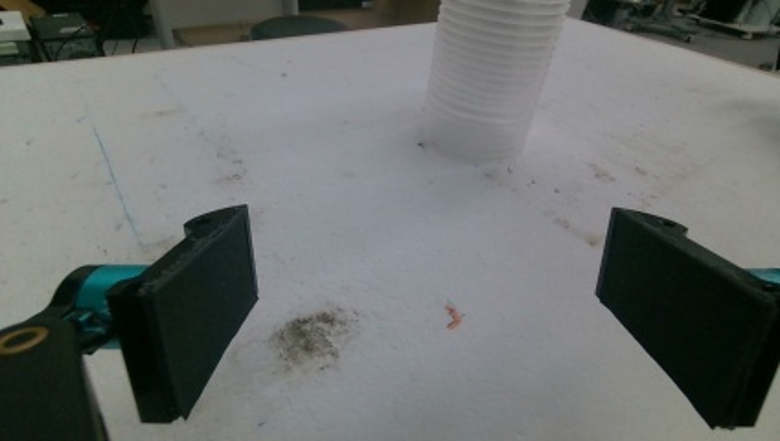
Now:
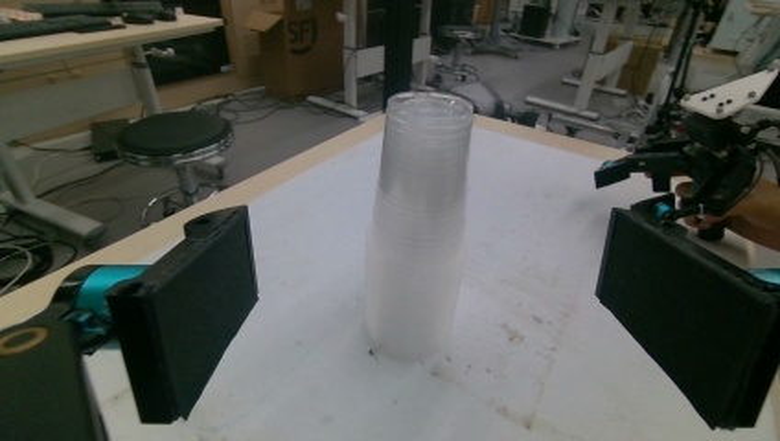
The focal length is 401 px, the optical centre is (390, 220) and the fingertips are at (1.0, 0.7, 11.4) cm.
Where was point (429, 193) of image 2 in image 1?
out of view
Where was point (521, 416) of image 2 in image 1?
[586, 233]
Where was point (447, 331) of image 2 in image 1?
[516, 152]
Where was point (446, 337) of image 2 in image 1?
[513, 155]
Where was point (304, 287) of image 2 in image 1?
[369, 91]
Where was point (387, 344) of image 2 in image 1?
[438, 144]
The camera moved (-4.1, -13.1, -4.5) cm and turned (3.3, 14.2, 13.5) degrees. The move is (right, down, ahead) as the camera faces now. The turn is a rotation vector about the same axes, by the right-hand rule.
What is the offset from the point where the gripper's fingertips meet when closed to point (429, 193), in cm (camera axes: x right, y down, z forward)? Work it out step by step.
In image 1: out of view, so can't triangulate
Depth by eye ≈ 23.1 cm
Right of the camera = (x - centre x) * depth / focal length = (429 - 390) * 23.1 / 401 = 2.2 cm
Down from the camera = (y - centre y) * depth / focal length = (193 - 220) * 23.1 / 401 = -1.6 cm
From the fingertips = (right, down, depth) - fingertips = (2.2, -1.6, 23.1) - (1.0, 0.7, 11.4) = (1.2, -2.3, 11.7) cm
If I closed now, would that point be between the fingertips? no
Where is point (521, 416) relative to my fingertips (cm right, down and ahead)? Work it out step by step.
In image 1: (586, 233)
Lens distortion: small
Corrected for the turn = (586, 233) rotated by (-3.3, -14.2, -13.5) degrees = (475, 223)
Disparity in y = 223 - 416 = -193 px
Pixels from centre = 223 - 220 = 3 px
Depth = (focal length * move down - pixels from centre * move ahead) / disparity = (401 * (-13.1) - 3 * (-4.5)) / (-193) = (-5253.1 - (-13.5)) / (-193) = -5239.6 / (-193) = 27.1 cm
Right of the camera ≈ 9.0 cm
Down from the camera ≈ 13.4 cm
From the fingertips = (right, down, depth) - fingertips = (9.0, 13.4, 27.1) - (1.0, 0.7, 11.4) = (8.0, 12.7, 15.7) cm
If I closed now, would that point be between the fingertips? no
